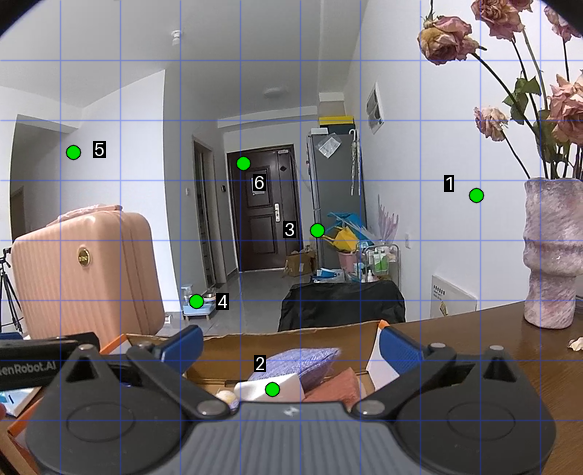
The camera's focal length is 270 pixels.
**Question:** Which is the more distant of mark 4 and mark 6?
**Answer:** mark 6

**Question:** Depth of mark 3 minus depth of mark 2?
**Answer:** 2.75 metres

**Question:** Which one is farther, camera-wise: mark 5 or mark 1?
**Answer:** mark 5

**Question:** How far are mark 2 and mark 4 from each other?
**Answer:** 2.85 metres

